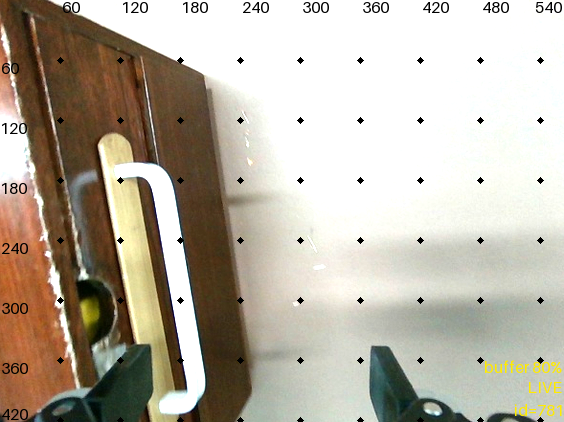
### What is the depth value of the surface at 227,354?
0.350 m.

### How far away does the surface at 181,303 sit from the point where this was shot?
0.229 m.

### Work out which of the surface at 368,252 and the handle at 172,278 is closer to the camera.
The handle at 172,278.

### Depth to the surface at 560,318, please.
0.319 m.

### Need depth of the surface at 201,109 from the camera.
0.356 m.

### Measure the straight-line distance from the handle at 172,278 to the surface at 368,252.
0.197 m.

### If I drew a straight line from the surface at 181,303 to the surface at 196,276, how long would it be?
0.081 m.

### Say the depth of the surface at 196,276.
0.310 m.

